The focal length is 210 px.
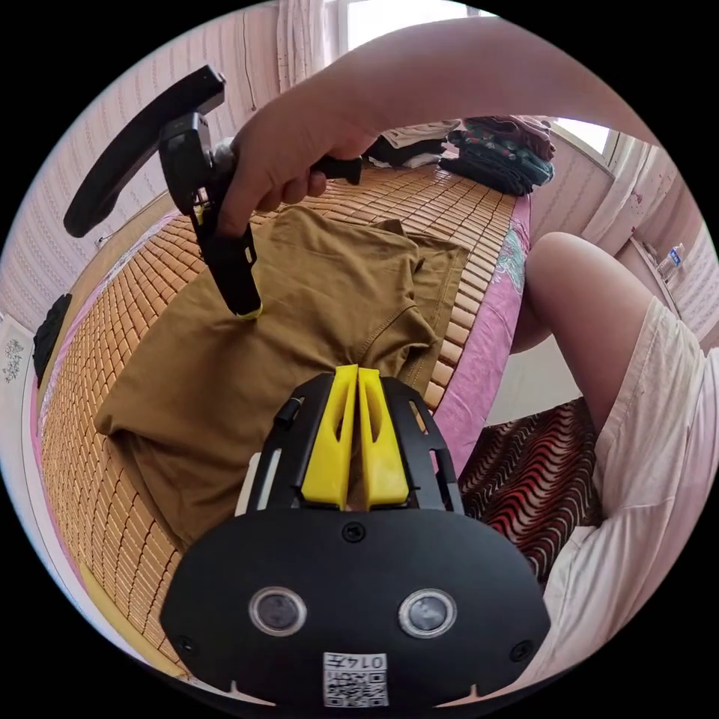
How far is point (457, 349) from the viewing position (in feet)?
0.693

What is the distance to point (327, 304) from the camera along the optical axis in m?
0.230

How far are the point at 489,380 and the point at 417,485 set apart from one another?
20.3cm

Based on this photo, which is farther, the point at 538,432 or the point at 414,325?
the point at 538,432

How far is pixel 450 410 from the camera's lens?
0.624 feet

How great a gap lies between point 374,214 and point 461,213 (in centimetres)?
18.9

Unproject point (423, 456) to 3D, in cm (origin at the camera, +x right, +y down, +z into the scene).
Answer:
(2.2, 3.3, 7.2)

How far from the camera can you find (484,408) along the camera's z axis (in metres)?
0.211

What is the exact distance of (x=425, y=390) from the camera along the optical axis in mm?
193

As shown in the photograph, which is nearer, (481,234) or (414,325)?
(414,325)

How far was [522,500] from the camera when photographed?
221 millimetres

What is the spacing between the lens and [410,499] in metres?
0.061

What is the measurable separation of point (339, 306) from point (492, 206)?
50.9 centimetres

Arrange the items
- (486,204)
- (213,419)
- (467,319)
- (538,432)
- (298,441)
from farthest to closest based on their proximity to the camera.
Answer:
1. (486,204)
2. (538,432)
3. (467,319)
4. (213,419)
5. (298,441)

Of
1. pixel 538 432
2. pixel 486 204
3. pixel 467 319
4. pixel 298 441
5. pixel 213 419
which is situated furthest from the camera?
pixel 486 204

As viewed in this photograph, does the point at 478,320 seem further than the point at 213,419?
Yes

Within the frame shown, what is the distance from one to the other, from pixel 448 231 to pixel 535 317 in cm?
24.7

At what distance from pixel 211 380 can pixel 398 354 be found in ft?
0.648

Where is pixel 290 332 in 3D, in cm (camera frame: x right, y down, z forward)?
(-7.7, -3.7, 21.6)

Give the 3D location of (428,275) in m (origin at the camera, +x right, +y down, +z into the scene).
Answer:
(0.086, -0.118, 0.253)

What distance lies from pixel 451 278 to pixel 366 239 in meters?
0.134

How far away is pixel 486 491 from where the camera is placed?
1.020ft

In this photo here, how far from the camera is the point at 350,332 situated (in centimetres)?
21.5
